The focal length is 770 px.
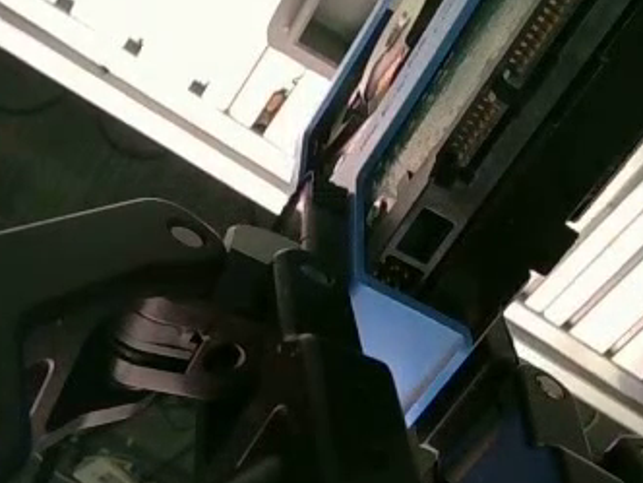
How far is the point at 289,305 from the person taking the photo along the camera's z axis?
0.108 meters

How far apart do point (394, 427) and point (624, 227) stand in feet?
1.381

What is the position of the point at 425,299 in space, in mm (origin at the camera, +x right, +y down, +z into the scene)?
(18, 10, 132)

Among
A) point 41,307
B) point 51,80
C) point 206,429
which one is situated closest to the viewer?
point 41,307

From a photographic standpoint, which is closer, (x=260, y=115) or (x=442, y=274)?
(x=442, y=274)

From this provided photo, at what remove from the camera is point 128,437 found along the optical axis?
1639mm

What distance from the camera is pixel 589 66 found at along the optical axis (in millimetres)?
113

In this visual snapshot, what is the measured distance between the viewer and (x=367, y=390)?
9.2 centimetres

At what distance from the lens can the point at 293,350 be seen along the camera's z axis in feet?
0.315

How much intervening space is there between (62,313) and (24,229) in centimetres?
1.5

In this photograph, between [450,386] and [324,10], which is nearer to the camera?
[450,386]

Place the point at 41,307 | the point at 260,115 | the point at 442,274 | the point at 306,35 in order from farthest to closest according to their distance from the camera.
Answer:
the point at 260,115, the point at 306,35, the point at 442,274, the point at 41,307

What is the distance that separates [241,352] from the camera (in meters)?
0.114

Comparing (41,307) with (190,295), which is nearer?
(41,307)

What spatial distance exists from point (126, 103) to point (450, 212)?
344 mm

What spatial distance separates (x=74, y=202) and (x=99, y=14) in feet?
3.358

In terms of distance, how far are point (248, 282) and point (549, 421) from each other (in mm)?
52

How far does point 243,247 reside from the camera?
0.121 metres

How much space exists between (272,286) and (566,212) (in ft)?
0.157

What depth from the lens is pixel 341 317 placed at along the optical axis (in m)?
0.112

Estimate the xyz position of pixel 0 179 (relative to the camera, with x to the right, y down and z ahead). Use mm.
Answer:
(-562, -107, 1367)

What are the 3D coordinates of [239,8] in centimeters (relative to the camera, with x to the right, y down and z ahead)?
(-4.3, -12.2, 41.6)

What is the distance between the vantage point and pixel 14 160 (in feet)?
4.433
